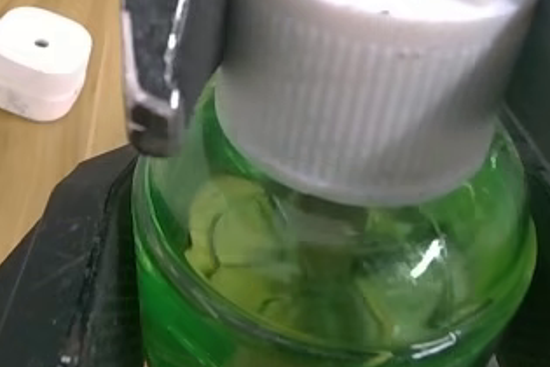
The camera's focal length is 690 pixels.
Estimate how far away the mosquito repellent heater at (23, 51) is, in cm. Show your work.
Real size ≈ 6.4 cm
Endpoints: (3, 109), (40, 7)
Apparent size = √((40 − 3)² + (109 − 7)²) = 109 px
Distance = focal length × real size ÷ apparent size = 690 × 6.4 ÷ 109 = 40.5 cm
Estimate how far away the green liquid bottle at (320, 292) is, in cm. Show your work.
Real size ≈ 3.7 cm
Endpoints: (136, 259), (505, 327)
Apparent size = √((505 − 136)² + (327 − 259)²) = 375 px
Distance = focal length × real size ÷ apparent size = 690 × 3.7 ÷ 375 = 6.8 cm
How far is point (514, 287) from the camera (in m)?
0.07
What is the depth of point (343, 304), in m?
0.06
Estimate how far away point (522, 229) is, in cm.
6.9
